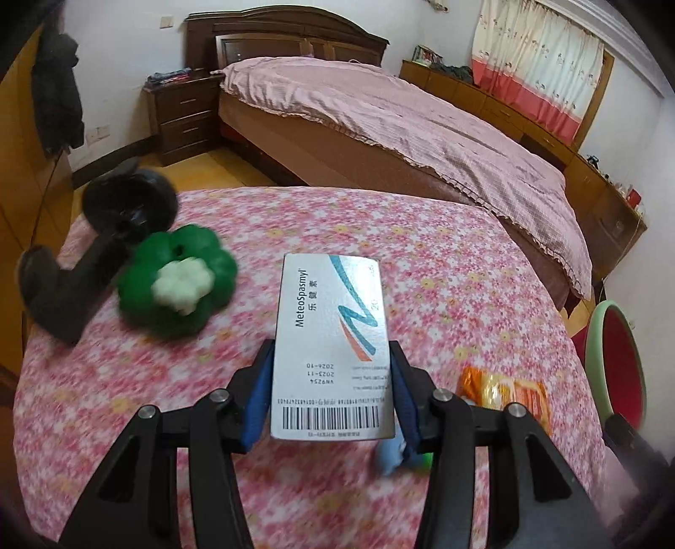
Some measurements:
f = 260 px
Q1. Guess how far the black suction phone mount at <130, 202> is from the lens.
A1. Around 15.2 centimeters

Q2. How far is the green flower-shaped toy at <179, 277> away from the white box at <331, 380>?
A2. Around 10.5 centimeters

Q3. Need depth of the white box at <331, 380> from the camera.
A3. Around 9.6 centimeters

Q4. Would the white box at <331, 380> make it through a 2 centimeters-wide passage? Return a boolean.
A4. False

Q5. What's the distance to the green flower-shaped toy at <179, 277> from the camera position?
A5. Around 13.2 centimeters

